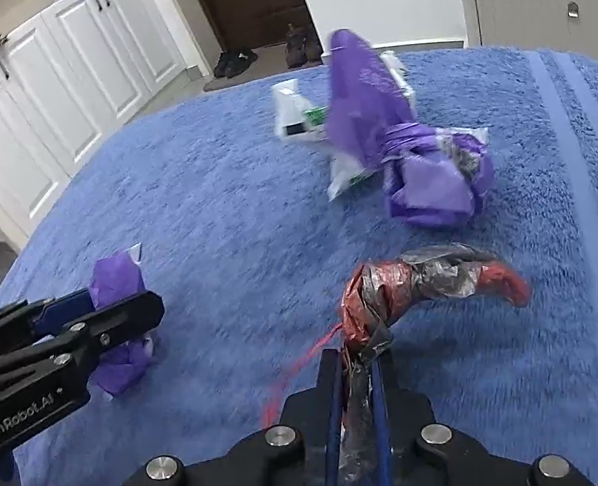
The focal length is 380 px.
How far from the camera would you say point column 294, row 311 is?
17.0 cm
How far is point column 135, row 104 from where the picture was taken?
194.1 cm
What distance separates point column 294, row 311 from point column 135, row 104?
216.6 cm
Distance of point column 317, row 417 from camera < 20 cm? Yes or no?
Yes
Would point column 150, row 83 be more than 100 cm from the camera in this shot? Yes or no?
Yes
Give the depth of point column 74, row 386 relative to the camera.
11.3 cm
